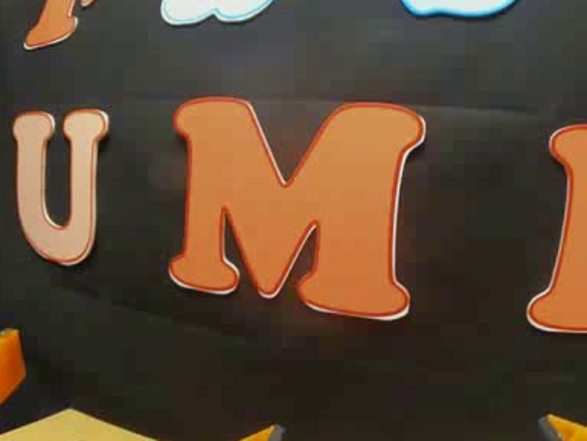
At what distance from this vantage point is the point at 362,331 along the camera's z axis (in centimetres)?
63.6

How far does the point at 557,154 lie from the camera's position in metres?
0.515

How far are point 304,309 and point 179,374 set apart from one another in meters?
0.284

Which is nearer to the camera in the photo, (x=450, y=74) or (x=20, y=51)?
(x=450, y=74)

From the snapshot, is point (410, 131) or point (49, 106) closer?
point (410, 131)

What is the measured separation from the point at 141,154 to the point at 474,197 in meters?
0.492

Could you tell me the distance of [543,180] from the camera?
52.5 centimetres

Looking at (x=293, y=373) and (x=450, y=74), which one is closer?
(x=450, y=74)

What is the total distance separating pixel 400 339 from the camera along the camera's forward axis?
618mm

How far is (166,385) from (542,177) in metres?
0.693

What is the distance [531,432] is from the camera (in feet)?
1.903

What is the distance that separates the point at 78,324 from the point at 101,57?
0.536m

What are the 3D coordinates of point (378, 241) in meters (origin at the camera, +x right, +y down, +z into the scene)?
(0.105, 0.030, 0.601)

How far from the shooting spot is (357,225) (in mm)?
607

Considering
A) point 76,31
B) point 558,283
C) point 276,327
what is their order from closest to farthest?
point 558,283, point 276,327, point 76,31

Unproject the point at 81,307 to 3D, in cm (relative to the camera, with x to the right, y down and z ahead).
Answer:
(-39.3, 17.5, 82.6)

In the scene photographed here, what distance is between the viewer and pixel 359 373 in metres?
0.652

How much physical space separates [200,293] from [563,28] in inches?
25.79

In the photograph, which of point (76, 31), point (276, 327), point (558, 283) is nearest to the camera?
point (558, 283)

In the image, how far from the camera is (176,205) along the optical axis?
2.327ft

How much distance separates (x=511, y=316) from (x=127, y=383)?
0.670 m

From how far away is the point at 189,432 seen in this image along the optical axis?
800 millimetres

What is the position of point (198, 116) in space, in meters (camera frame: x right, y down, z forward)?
(-0.140, -0.166, 0.682)
